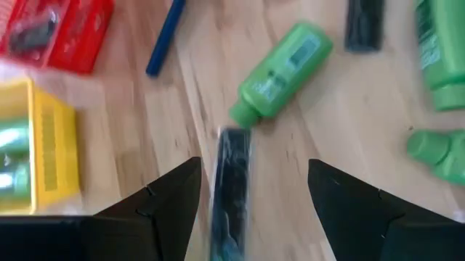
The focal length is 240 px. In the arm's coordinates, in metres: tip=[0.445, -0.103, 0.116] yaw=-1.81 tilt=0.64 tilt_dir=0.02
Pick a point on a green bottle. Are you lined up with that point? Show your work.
Green bottle: at (280, 72)
Spot straight below the gripper: (267, 183)
Offset right in the picture ≈ 0.015 m
Offset up in the picture ≈ 0.081 m
Picture right, in the arm's axes = (cos(yaw), sin(yaw)) = (cos(-1.81), sin(-1.81)) = (-0.237, -0.972)
Picture up, in the arm's axes = (-sin(yaw), cos(yaw)) = (0.972, -0.237)
Move = offset right · picture right + offset up · picture up = 0.015 · (-0.237, -0.972) + 0.081 · (0.972, -0.237) = (0.075, -0.034) m
Goal = tip + move = (0.445, -0.103) + (0.075, -0.034) = (0.520, -0.137) m
Distance to move = √(0.075² + (-0.034)²) = 0.082 m
Lined up (within 0.02 m)? 0.082 ≥ 0.02, so no
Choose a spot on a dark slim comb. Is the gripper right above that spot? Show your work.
Dark slim comb: at (232, 189)
Spot straight below the gripper: (267, 183)
Offset right in the picture ≈ -0.029 m
Offset up in the picture ≈ -0.004 m
Picture right, in the arm's axes = (cos(yaw), sin(yaw)) = (cos(-1.81), sin(-1.81)) = (-0.237, -0.972)
Picture up, in the arm's axes = (-sin(yaw), cos(yaw)) = (0.972, -0.237)
Move = offset right · picture right + offset up · picture up = -0.029 · (-0.237, -0.972) + (-0.004) · (0.972, -0.237) = (0.003, 0.029) m
Goal = tip + move = (0.445, -0.103) + (0.003, 0.029) = (0.448, -0.074) m
Distance to move = √(0.003² + 0.029²) = 0.029 m
Lined up (within 0.02 m)? 0.029 ≥ 0.02, so no
